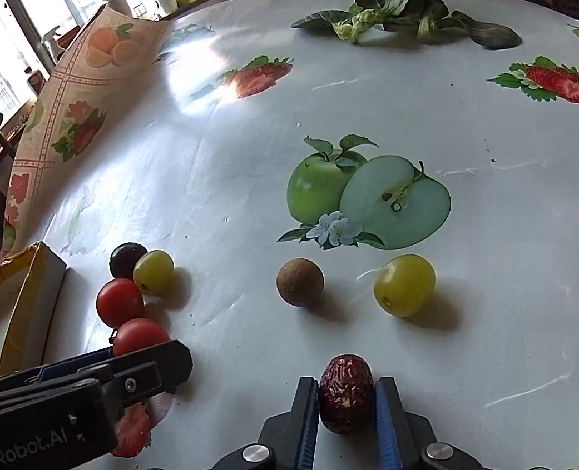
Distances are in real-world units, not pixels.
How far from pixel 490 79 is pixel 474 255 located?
0.530 ft

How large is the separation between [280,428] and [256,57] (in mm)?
324

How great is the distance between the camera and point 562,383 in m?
0.088

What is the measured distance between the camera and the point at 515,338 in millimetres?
108

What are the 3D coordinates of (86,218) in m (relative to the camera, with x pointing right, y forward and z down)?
(-0.199, 0.294, -0.026)

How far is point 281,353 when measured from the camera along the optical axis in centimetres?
14.5

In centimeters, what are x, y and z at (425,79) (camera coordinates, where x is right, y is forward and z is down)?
(9.5, 22.6, -12.3)

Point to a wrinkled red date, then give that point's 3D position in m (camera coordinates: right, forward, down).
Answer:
(346, 393), at (0.018, 0.104, 0.052)

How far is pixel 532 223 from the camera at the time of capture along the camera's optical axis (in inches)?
5.36

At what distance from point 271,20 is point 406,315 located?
37.1 centimetres

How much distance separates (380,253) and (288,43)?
0.847ft

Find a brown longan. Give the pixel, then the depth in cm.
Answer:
(300, 283), 14.7 cm

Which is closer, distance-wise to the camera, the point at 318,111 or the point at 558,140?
the point at 558,140

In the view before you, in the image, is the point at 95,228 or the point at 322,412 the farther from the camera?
the point at 95,228

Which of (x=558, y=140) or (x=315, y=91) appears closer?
(x=558, y=140)

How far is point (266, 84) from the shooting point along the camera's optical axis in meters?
0.275

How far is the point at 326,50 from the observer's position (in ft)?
0.933

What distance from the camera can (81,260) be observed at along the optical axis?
10.38 inches

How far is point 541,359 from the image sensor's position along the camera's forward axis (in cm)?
9.7
